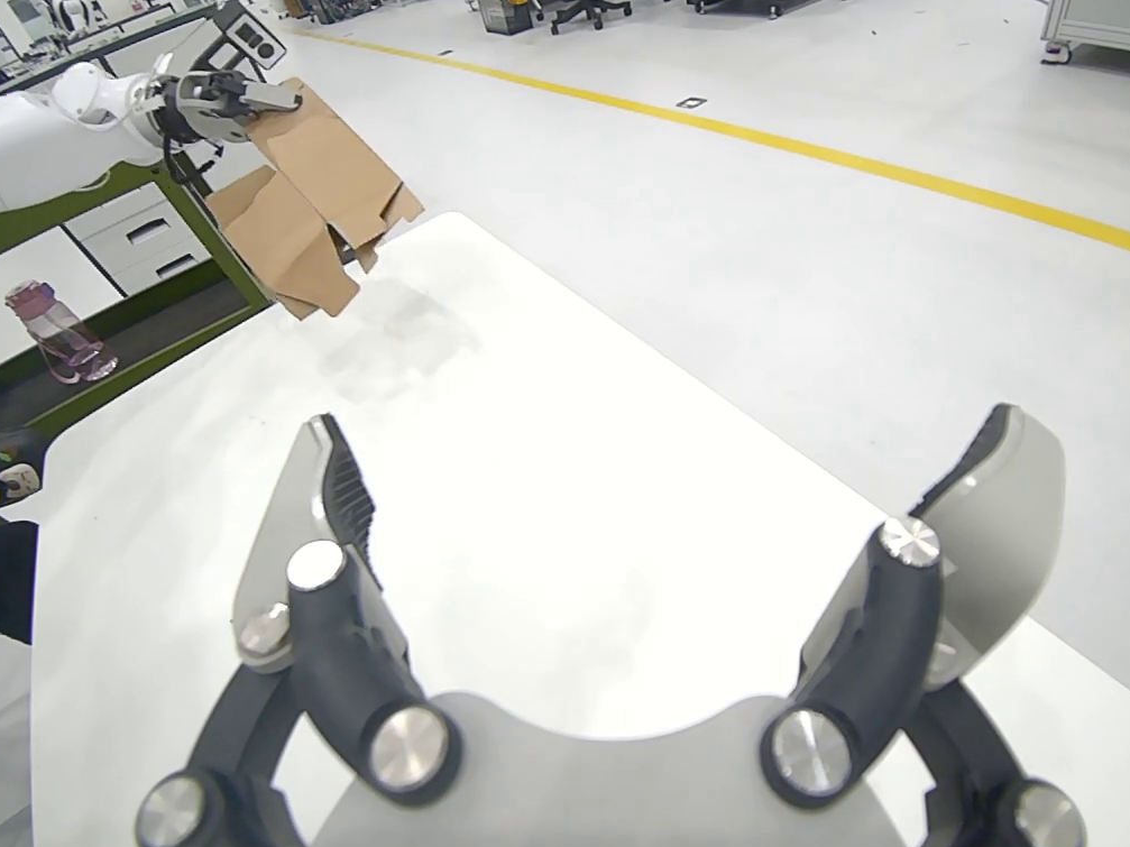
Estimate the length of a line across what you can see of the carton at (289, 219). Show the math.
True size ≈ 16.1 cm
Edge pixels: (247, 262), (365, 144)
Size in pixels = sqrt((365 - 247)^2 + (262 - 144)^2) = 167 px
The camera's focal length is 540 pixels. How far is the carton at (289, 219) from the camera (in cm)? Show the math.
Distance from the camera = focal length * true size / size in pixels = 540 * 16.1 / 167 = 52.1 cm
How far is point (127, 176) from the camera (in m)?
0.759
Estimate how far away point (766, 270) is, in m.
1.467
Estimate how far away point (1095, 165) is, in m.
1.599
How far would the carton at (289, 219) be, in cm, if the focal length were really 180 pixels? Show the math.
Distance from the camera = focal length * true size / size in pixels = 180 * 16.1 / 167 = 17.4 cm
